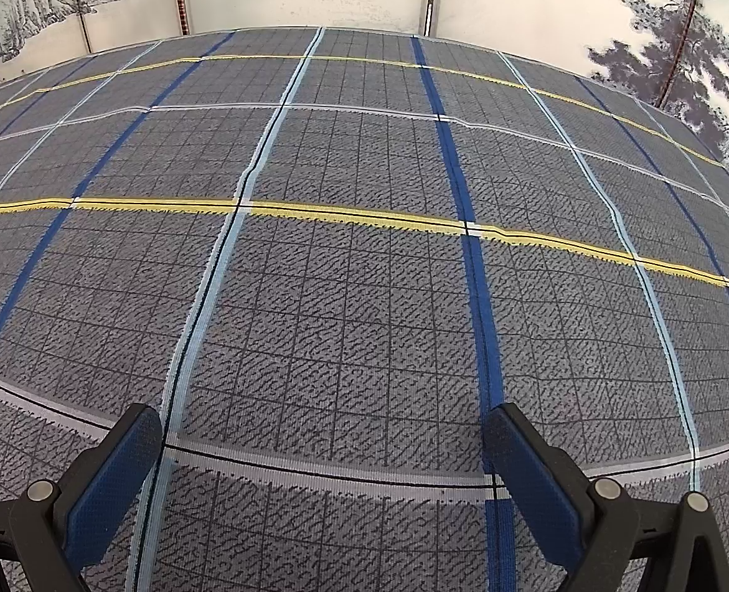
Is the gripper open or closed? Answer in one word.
Open
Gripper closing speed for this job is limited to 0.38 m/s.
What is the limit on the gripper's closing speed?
The gripper's closing speed is limited to 0.38 m/s.
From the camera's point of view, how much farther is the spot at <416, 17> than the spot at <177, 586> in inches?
The spot at <416, 17> is farther by 20.2 inches.
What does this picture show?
Two dark gripper fingers with blue inner pads are held open over a grey plaid cloth with blue, yellow and white stripes, with pale panels bearing dark tree-like pictures behind it.
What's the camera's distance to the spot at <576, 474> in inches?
Roughly 2.8 inches from the viewpoint.
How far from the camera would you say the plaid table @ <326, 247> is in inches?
Depth: 6.1 inches.
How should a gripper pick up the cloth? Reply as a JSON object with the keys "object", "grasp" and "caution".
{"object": "cloth", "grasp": "pinch a small fold of the fabric between the fingertips", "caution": "lower slowly so the fingers don't press hard into the surface beneath"}
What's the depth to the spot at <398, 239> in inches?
Somewhere near 6.3 inches.
